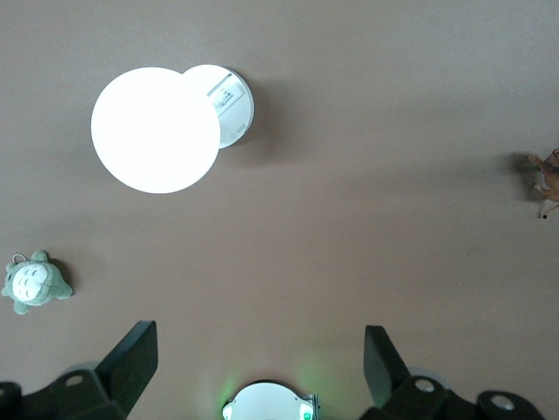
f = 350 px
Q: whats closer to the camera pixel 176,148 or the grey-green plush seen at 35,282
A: Pixel 176,148
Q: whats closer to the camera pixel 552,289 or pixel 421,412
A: Pixel 421,412
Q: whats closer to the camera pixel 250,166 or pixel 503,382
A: Pixel 250,166
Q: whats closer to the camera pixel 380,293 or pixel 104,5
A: Pixel 104,5
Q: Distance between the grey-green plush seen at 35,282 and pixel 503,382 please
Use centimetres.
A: 88.7 centimeters
